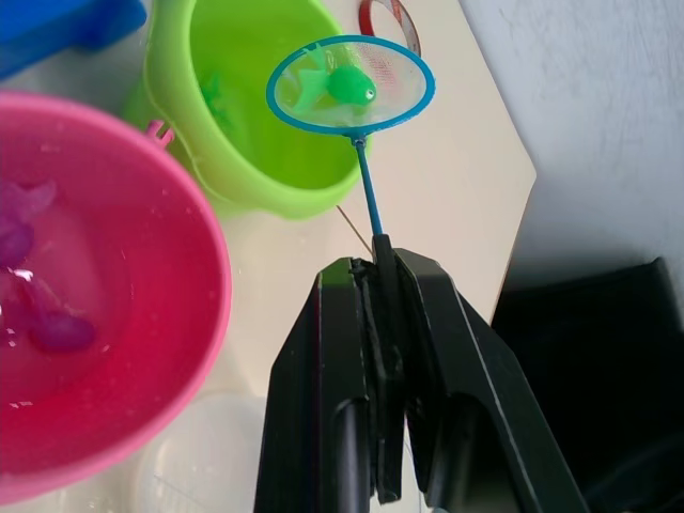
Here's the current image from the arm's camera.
Distance of the point at 456,331 from the lens?
=> 63 mm
Distance of the green toy fish near 347,86 from the lens?
=> 186 mm
Distance of the point at 388,328 from the lens?
=> 71 mm
Distance of the point at 512,360 from the lens?
=> 62 mm
Distance of the point at 115,456 from the lens?
=> 124 mm
Distance of the point at 355,271 from the lens?
=> 81 mm
Are the camera and the point at 90,348 separated by more than 300 mm?
=> no
Looking at this photo, what's the depth of the point at 652,187?
=> 706 mm
